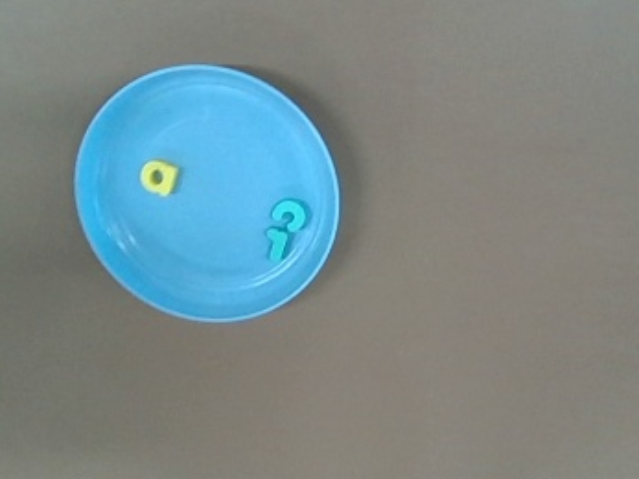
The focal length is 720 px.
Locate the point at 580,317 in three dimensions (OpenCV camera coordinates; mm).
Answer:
(210, 63, 564)

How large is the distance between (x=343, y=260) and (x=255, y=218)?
3.02 inches

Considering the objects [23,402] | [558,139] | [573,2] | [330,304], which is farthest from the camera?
[23,402]

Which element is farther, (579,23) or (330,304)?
(330,304)

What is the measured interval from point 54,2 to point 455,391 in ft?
1.421

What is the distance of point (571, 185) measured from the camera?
52.9cm

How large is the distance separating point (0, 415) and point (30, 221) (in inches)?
7.41

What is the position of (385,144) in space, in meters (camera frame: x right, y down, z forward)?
(0.050, -0.071, 0.532)

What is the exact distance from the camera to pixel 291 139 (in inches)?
20.91

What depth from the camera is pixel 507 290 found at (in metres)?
0.561

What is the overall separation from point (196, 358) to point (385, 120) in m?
0.255

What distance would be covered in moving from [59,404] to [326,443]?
0.235 meters

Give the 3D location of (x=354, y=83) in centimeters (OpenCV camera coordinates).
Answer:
(2.6, -11.4, 51.9)

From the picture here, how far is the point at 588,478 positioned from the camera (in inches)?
24.14

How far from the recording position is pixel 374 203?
0.548 meters

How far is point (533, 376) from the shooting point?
58.5 cm

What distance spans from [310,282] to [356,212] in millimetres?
70

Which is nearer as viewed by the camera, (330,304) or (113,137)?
(113,137)

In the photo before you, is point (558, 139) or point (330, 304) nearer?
point (558, 139)

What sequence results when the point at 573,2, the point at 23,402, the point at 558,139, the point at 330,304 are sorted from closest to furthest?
the point at 573,2 → the point at 558,139 → the point at 330,304 → the point at 23,402

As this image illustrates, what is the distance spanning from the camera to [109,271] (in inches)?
23.11

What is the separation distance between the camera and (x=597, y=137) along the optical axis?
0.515m

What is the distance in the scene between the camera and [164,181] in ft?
1.798
